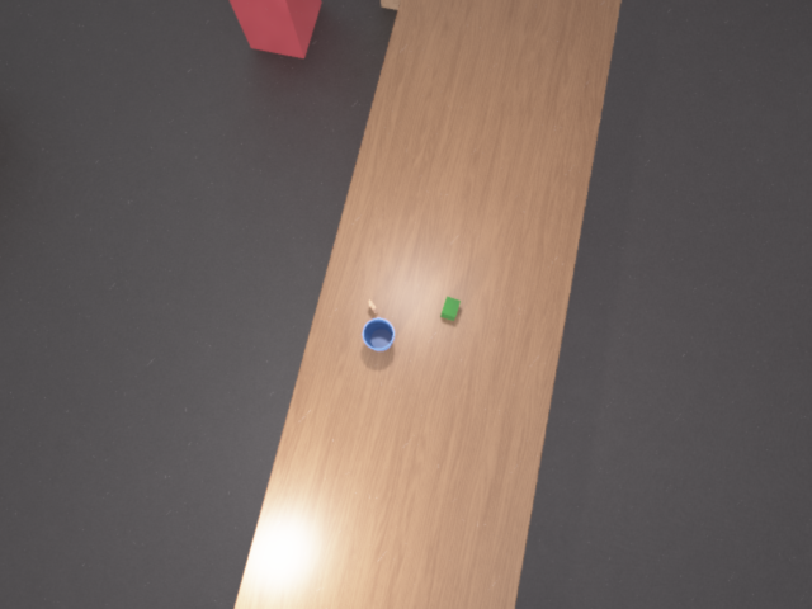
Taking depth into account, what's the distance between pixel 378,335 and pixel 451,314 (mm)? 166mm.
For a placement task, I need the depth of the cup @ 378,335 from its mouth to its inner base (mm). 85mm.
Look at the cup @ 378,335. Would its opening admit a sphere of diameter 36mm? Yes.
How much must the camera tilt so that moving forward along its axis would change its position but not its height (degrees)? 79 deg.
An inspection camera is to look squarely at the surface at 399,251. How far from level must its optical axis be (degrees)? 90 deg.
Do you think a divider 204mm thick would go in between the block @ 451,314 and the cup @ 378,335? No.
